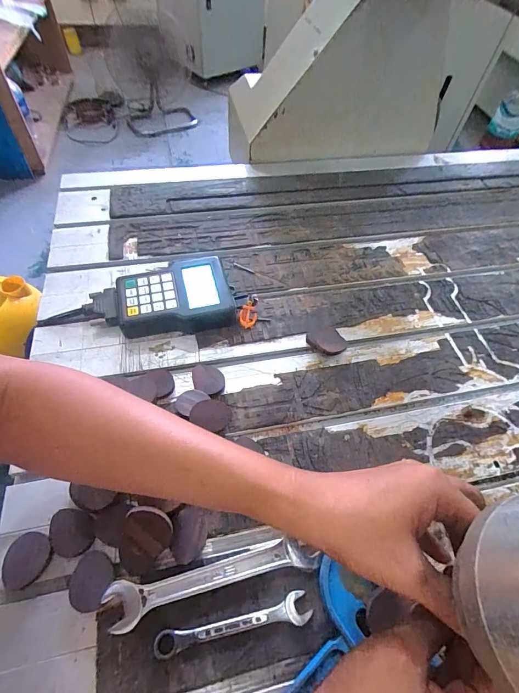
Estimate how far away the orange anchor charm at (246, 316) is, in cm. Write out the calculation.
Edge pixels: (248, 300), (248, 329)
True span across the line of sight ≈ 3.9 cm
Span in pixels = 329 - 300 = 29 px
Focal length ≈ 350 px
Depth = focal length · true span / span in pixels = 350 · 3.9 / 29 = 47.1 cm
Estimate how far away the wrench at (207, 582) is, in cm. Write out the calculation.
Edge pixels: (109, 628), (319, 557)
True span across the line of sight ≈ 19.7 cm
Span in pixels = √((319 - 109)² + (628 - 557)²) = 222 px
Depth = focal length · true span / span in pixels = 350 · 19.7 / 222 = 31.1 cm
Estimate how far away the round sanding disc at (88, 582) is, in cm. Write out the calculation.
Edge pixels: (105, 553), (75, 610)
True span across the line of sight ≈ 5.7 cm
Span in pixels = √((105 - 75)² + (610 - 553)²) = 64 px
Depth = focal length · true span / span in pixels = 350 · 5.7 / 64 = 31.2 cm
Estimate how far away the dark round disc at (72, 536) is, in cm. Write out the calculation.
Edge pixels: (71, 508), (71, 558)
True span across the line of sight ≈ 4.7 cm
Span in pixels = 558 - 508 = 50 px
Depth = focal length · true span / span in pixels = 350 · 4.7 / 50 = 32.9 cm
